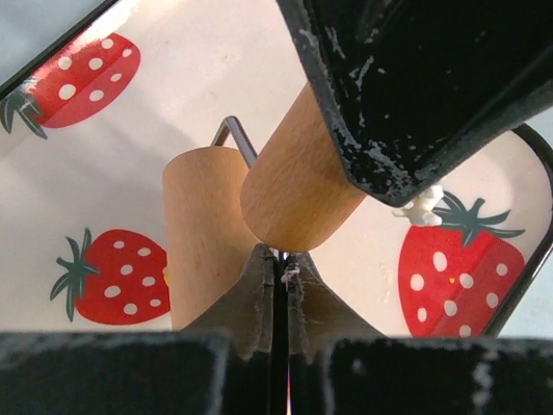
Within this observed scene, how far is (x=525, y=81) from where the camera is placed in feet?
0.188

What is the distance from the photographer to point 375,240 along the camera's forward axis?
22.9 cm

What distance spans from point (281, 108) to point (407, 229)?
9.5 centimetres

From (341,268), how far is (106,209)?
0.403 feet

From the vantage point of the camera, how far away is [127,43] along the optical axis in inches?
10.15

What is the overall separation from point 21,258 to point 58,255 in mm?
18

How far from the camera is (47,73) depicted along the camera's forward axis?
0.820ft

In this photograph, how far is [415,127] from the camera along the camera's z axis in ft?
0.231

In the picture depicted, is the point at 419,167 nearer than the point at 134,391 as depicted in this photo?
No

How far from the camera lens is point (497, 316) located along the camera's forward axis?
209 mm

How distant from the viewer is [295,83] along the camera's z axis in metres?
0.254

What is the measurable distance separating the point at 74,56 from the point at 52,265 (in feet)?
0.388

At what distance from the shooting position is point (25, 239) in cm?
22.4

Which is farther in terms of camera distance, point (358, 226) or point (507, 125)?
point (358, 226)

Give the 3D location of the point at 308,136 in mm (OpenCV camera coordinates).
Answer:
(7, -16, 100)

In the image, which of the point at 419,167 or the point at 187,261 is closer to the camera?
the point at 419,167

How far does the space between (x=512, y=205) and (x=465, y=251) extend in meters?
0.038

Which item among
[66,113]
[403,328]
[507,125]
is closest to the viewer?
[507,125]

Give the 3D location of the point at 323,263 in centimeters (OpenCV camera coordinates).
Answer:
(2.4, 2.8, 22.5)

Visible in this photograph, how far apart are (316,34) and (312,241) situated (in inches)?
2.34

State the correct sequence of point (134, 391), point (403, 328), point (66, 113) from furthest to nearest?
1. point (66, 113)
2. point (403, 328)
3. point (134, 391)

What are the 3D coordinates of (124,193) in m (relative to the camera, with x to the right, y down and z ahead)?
(-0.078, -0.007, 0.233)

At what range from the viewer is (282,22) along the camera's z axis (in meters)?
0.265
